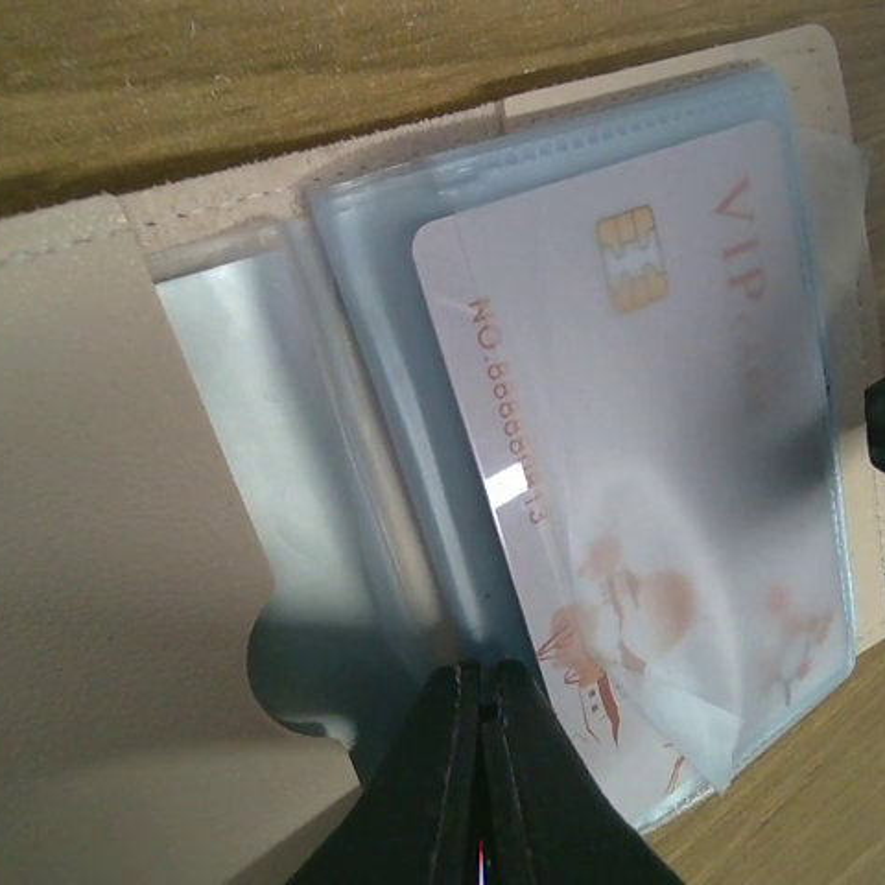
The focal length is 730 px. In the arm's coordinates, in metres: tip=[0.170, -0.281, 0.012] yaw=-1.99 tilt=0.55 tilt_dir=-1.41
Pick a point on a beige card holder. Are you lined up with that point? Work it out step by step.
Beige card holder: at (80, 736)
Where the gripper would land: (473, 704)
Offset right in the picture ≈ -0.046 m
Offset up in the picture ≈ 0.008 m, after correcting for the viewing angle (in raw pixels, the point is below the landing spot)
Picture right, in the arm's axes = (cos(yaw), sin(yaw)) = (cos(-1.99), sin(-1.99)) = (-0.407, -0.913)
Picture up, in the arm's axes = (-sin(yaw), cos(yaw)) = (0.913, -0.407)
Move = offset right * picture right + offset up * picture up = -0.046 * (-0.407, -0.913) + 0.008 * (0.913, -0.407) = (0.026, 0.039) m
Target = tip + move = (0.170, -0.281) + (0.026, 0.039) = (0.196, -0.242) m
Distance to move = sqrt(0.026^2 + 0.039^2) = 0.047 m
Lined up (within 0.02 m)? 0.047 >= 0.02, so no
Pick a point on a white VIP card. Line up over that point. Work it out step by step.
White VIP card: at (625, 314)
Where the gripper would land: (473, 704)
Offset right in the picture ≈ 0.016 m
Offset up in the picture ≈ 0.051 m
Picture right, in the arm's axes = (cos(yaw), sin(yaw)) = (cos(-1.99), sin(-1.99)) = (-0.407, -0.913)
Picture up, in the arm's axes = (-sin(yaw), cos(yaw)) = (0.913, -0.407)
Move = offset right * picture right + offset up * picture up = 0.016 * (-0.407, -0.913) + 0.051 * (0.913, -0.407) = (0.040, -0.035) m
Target = tip + move = (0.170, -0.281) + (0.040, -0.035) = (0.210, -0.316) m
Distance to move = sqrt(0.040^2 + (-0.035)^2) = 0.053 m
Lined up to begin with (within 0.02 m)? 0.053 >= 0.02, so no
